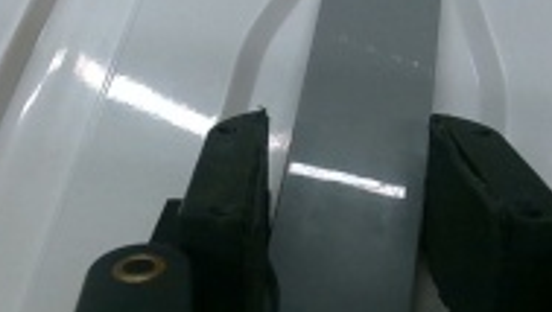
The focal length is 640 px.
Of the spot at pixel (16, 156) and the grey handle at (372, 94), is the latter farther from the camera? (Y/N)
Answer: N
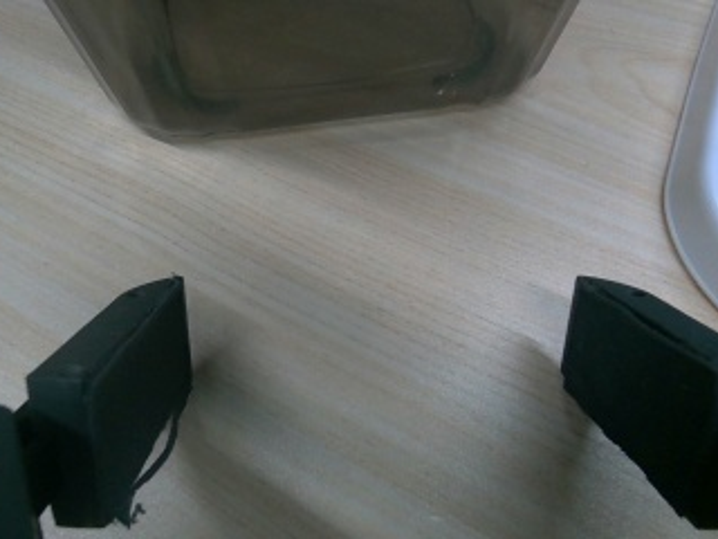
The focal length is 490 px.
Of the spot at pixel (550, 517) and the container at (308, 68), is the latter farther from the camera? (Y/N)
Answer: Y
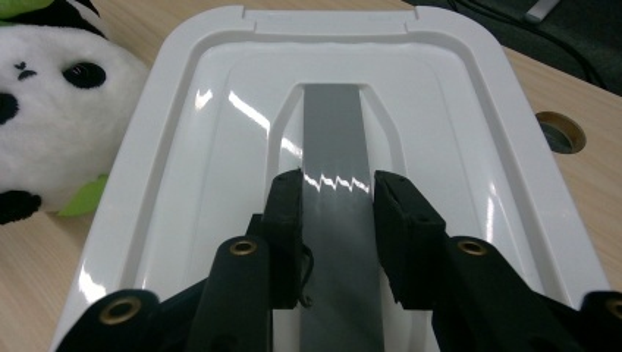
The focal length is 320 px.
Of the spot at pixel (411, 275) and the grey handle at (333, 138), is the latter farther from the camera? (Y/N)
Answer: Y
